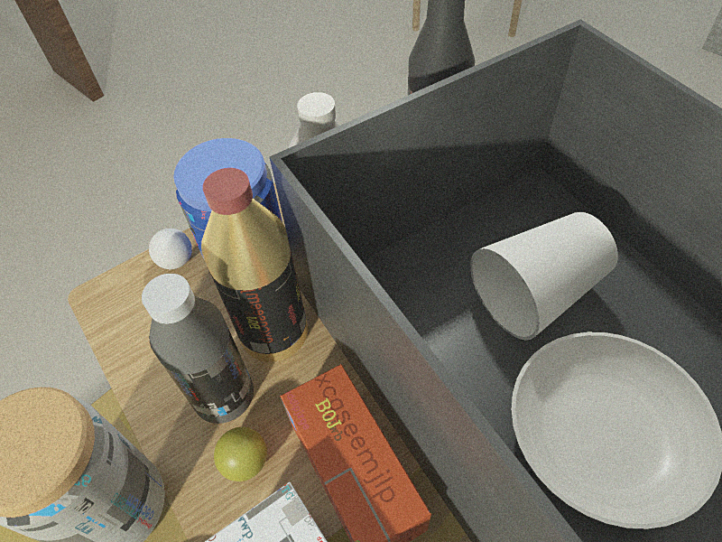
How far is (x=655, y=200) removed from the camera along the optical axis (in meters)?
0.511

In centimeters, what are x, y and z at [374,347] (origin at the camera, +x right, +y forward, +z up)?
(1.0, 40.3, -5.3)

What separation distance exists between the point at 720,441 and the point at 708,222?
0.567 ft

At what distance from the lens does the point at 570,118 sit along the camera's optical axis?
0.556m

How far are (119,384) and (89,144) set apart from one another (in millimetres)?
1765

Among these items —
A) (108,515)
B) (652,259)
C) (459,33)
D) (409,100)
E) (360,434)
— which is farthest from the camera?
(652,259)

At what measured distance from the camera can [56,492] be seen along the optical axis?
320 millimetres

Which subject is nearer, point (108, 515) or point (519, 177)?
point (108, 515)

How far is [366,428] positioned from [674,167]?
328 millimetres

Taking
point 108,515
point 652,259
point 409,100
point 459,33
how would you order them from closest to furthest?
point 108,515
point 409,100
point 459,33
point 652,259

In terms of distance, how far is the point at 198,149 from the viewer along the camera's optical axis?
1.704 ft

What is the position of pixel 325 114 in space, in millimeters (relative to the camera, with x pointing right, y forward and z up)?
(-28, 456, 123)

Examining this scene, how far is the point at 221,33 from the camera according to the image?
238.2 centimetres

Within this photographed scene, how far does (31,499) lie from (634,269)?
509 mm

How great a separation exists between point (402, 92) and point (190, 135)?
0.768 metres

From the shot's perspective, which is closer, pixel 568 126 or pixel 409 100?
pixel 409 100

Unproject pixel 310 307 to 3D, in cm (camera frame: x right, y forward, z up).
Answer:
(-4.8, 54.2, -3.4)

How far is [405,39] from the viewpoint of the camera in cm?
230.5

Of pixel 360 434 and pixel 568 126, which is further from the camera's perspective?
pixel 568 126

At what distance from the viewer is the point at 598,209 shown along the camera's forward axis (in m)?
0.580

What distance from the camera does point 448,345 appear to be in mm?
509

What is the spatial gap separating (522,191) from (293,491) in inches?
15.37

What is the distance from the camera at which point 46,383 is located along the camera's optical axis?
4.891 ft
